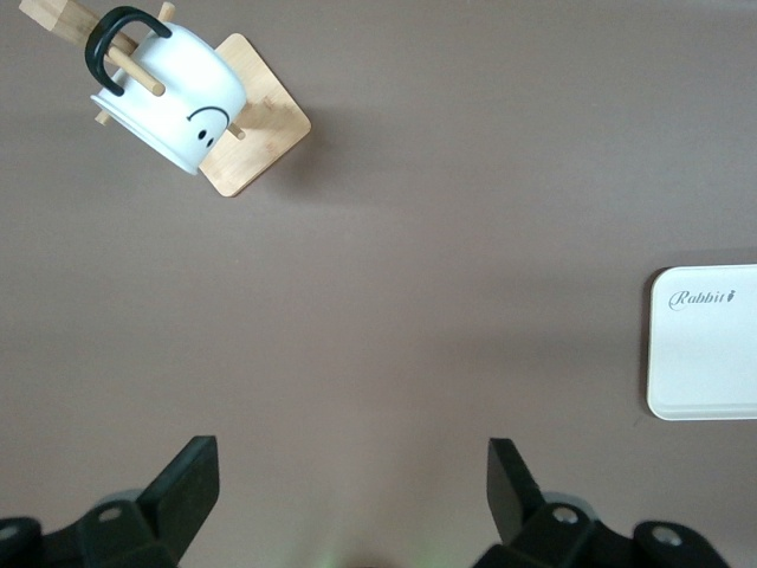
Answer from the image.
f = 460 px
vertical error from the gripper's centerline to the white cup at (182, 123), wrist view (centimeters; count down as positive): -17.5
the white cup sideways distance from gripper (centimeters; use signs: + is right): -14.7
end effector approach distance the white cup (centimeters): 21.1
